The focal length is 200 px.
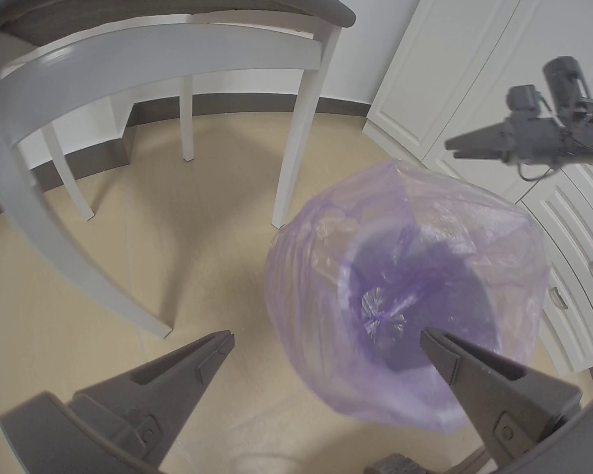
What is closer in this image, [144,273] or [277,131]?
[144,273]

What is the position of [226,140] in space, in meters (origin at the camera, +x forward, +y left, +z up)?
(0.686, 0.260, 0.346)

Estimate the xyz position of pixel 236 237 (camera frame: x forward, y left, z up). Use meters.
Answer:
(0.462, 0.137, -0.003)

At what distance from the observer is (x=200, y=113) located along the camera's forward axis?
2.492 ft

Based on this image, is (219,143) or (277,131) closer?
(219,143)

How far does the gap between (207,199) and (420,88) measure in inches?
36.30

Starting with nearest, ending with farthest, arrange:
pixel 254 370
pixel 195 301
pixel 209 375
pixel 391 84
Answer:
pixel 209 375 < pixel 254 370 < pixel 195 301 < pixel 391 84

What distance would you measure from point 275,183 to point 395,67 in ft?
2.630

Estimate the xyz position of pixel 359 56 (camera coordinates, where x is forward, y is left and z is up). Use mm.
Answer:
(813, -303, 948)

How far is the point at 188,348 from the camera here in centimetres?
7.4

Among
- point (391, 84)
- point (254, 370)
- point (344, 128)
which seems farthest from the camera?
point (344, 128)

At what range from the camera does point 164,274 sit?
0.377 metres

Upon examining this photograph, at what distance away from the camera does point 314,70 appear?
0.751ft

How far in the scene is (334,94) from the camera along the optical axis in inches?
38.19

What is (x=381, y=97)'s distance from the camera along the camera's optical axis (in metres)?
0.821

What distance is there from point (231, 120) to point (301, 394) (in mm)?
939

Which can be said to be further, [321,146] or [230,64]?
[321,146]

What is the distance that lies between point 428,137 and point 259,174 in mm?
710

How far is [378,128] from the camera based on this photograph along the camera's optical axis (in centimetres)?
91.4

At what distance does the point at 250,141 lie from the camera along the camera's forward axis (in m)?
0.713

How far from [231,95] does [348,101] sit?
0.679 meters

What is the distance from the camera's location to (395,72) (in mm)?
702

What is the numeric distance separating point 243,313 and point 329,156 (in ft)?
2.115
